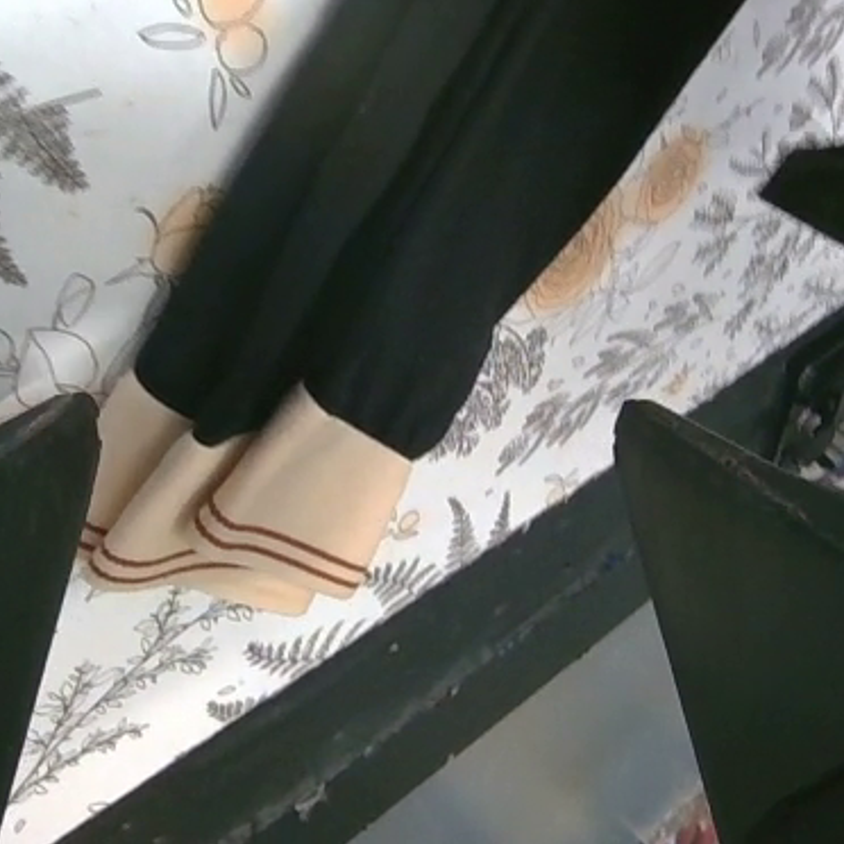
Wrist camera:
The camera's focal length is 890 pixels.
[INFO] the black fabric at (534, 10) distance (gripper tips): 88 mm.
